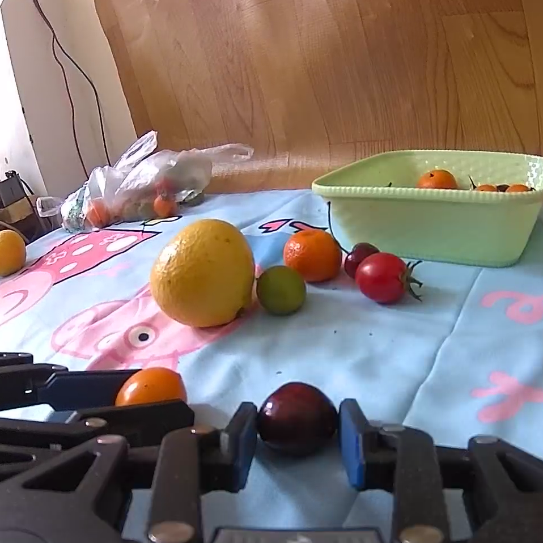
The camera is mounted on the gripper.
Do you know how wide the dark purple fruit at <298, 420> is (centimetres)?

2.6 cm

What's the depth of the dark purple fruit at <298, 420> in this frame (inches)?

5.3 in

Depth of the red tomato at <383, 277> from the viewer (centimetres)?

23.0 cm

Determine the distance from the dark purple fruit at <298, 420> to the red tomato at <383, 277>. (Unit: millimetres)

118 mm

